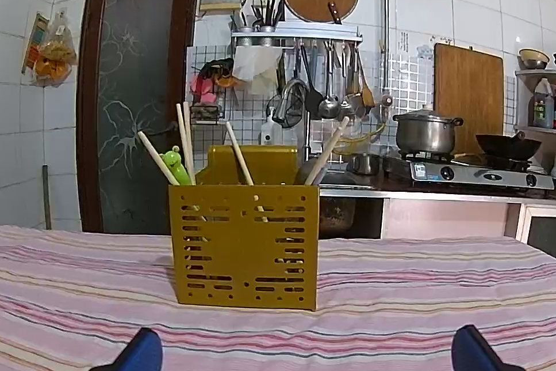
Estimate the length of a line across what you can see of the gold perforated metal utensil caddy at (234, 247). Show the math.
Real size ≈ 14.9 cm
Endpoints: (172, 247), (317, 247)
Size in pixels = 317 - 172 = 145 px
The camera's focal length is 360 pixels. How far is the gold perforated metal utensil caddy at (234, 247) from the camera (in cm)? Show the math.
Depth = focal length * real size / size in pixels = 360 * 14.9 / 145 = 37.0 cm
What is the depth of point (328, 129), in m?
1.58
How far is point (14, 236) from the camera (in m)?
0.50
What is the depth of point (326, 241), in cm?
55.2
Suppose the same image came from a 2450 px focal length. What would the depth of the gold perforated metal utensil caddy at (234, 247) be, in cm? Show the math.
Depth = focal length * real size / size in pixels = 2450 * 14.9 / 145 = 251.8 cm
